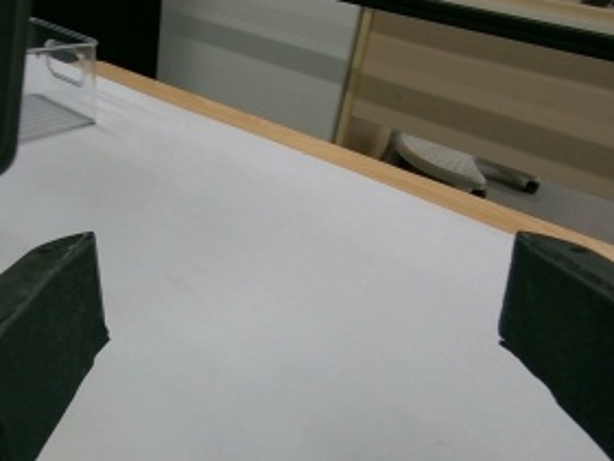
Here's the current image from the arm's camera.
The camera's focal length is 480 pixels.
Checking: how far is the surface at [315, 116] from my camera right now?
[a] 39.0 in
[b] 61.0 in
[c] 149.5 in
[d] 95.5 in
[b]
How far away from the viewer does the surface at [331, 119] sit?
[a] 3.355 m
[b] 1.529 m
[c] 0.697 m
[b]
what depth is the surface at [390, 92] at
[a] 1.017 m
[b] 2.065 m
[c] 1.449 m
[c]
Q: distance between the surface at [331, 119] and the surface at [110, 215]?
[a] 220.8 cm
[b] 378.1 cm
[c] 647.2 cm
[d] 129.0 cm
[d]
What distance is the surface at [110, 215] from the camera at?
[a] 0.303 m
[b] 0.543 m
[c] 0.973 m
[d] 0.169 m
[a]
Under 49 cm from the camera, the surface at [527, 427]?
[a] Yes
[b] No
[a]
